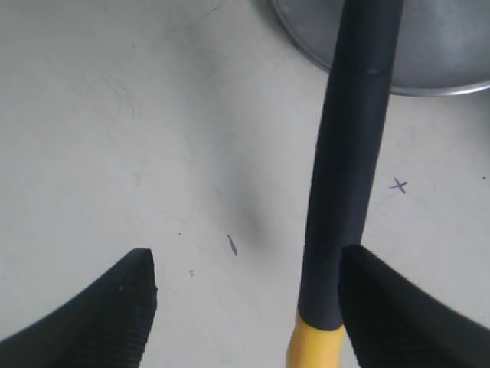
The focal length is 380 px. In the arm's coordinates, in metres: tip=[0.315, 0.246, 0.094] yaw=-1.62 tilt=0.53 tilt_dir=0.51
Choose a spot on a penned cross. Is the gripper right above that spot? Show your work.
Penned cross: at (399, 185)
Going straight down, the gripper lands at: (296, 244)
Offset right in the picture ~ 0.056 m
Offset up in the picture ~ 0.035 m
Picture right, in the arm's axes = (cos(yaw), sin(yaw)) = (cos(-1.62), sin(-1.62)) = (-0.049, -0.999)
Picture up, in the arm's axes = (-sin(yaw), cos(yaw)) = (0.999, -0.049)
Move = offset right * picture right + offset up * picture up = 0.056 * (-0.049, -0.999) + 0.035 * (0.999, -0.049) = (0.032, -0.058) m
Target = tip + move = (0.315, 0.246) + (0.032, -0.058) = (0.347, 0.188) m
Distance to move = sqrt(0.032**2 + (-0.058)**2) = 0.066 m
Lined up (within 0.02 m)? 0.066 >= 0.02, so no
